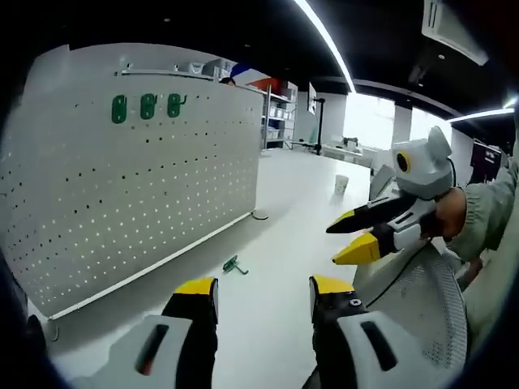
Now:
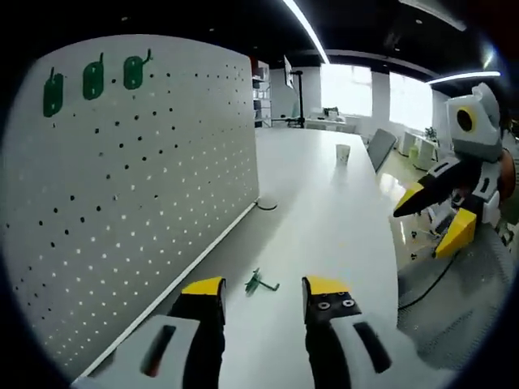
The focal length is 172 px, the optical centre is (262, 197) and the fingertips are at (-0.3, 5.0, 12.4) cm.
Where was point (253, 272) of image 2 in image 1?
[231, 257]
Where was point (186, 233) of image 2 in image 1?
[181, 225]
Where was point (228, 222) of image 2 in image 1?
[222, 223]
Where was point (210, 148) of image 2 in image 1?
[219, 164]
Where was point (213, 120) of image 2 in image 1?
[226, 145]
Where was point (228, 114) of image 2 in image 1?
[239, 142]
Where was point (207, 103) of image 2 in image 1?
[224, 133]
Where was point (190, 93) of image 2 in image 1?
[213, 125]
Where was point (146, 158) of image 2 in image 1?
[164, 166]
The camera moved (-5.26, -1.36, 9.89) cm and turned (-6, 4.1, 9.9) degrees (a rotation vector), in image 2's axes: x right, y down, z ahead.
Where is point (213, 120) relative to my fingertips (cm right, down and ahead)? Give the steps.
In image 1: (226, 145)
Lens distortion: too large to triangulate
Depth by eye ≈ 25.5 cm
Right of the camera ≈ -8.0 cm
Down from the camera ≈ -12.8 cm
From the fingertips = (right, down, depth) − fingertips = (-8.0, -12.8, 25.5) − (-0.3, 5.0, 12.4) = (-7.7, -17.8, 13.1) cm
If I closed now, would that point be between the fingertips? no
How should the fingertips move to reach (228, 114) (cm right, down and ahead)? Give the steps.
In image 1: (239, 142)
Lens distortion: too large to triangulate
Depth by eye ≈ 28.2 cm
Right of the camera ≈ -6.2 cm
Down from the camera ≈ -15.1 cm
From the fingertips = (right, down, depth) − fingertips = (-6.2, -15.1, 28.2) − (-0.3, 5.0, 12.4) = (-5.9, -20.1, 15.8) cm
If I closed now, would that point be between the fingertips? no
